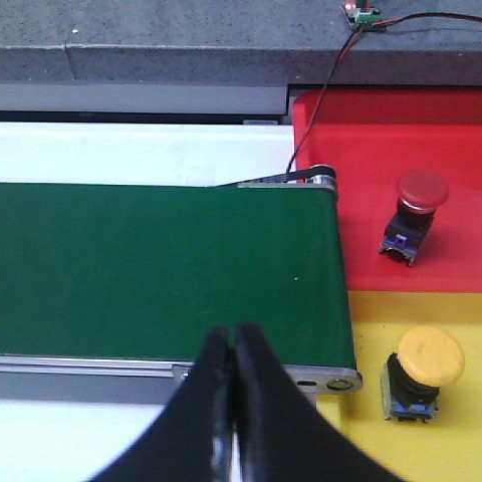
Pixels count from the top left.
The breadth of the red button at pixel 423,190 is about 0.036 m.
